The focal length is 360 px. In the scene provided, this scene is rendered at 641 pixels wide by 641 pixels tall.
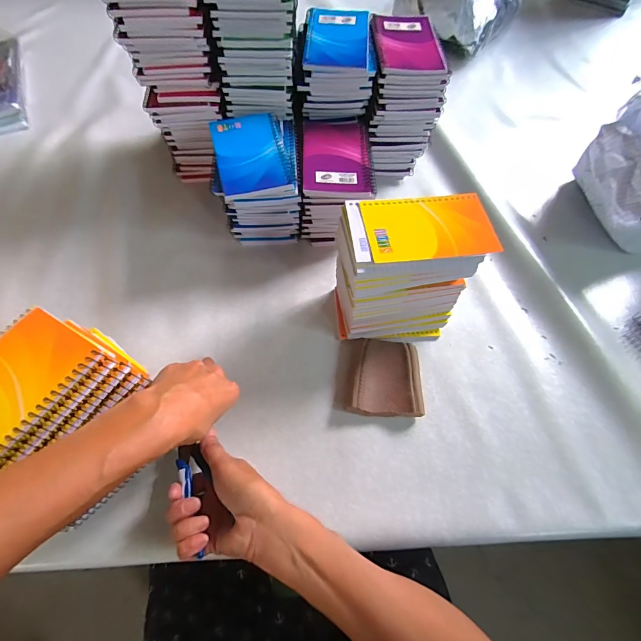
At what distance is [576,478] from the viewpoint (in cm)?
38.7

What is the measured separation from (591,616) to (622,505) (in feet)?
3.24

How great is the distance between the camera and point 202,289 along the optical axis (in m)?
0.48

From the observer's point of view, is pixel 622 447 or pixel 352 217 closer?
pixel 352 217

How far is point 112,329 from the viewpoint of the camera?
0.45m

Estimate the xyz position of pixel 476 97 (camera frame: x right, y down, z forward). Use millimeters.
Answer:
(333, -475, 761)

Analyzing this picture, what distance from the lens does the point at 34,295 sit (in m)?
0.47

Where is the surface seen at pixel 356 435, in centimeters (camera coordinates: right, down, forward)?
(4.0, 12.9, 40.0)

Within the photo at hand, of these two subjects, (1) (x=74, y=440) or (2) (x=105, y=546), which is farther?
(2) (x=105, y=546)

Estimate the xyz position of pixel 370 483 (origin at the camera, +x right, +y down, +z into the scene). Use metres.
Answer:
(0.053, 0.171, 0.374)

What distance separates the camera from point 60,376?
0.27 meters

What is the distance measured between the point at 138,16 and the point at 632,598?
1.66 m

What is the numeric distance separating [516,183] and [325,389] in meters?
0.55

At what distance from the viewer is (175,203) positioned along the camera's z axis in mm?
550

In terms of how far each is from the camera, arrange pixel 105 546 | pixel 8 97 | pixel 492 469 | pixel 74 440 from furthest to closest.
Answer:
pixel 8 97, pixel 492 469, pixel 105 546, pixel 74 440

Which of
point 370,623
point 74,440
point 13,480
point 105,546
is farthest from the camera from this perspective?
point 105,546

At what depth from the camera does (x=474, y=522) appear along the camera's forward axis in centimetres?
36.1

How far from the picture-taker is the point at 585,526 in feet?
1.20

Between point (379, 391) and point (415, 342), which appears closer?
point (379, 391)

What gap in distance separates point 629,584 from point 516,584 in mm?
301

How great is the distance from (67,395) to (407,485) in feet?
1.06

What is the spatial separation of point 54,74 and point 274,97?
53.9 cm

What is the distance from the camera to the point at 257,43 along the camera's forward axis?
0.42m
